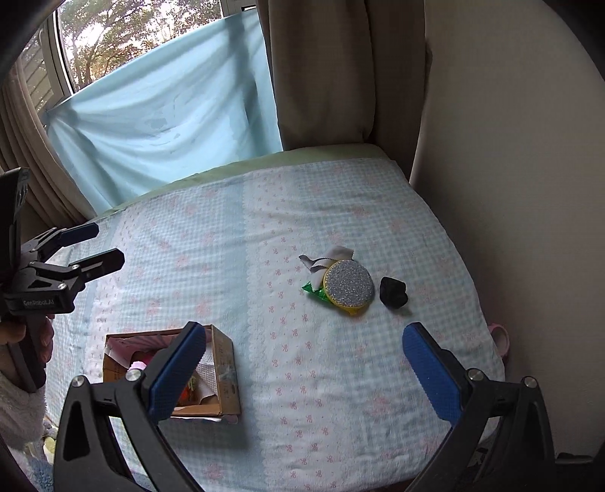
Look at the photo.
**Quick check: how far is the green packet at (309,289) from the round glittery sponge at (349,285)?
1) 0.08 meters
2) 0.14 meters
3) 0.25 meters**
1

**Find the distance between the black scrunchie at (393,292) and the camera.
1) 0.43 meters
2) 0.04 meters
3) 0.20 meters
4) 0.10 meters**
1

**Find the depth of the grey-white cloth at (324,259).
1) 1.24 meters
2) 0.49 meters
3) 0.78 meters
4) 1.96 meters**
2

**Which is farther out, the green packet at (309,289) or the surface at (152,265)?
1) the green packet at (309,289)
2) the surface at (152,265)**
2

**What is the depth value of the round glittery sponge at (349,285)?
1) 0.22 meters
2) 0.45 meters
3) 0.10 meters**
2

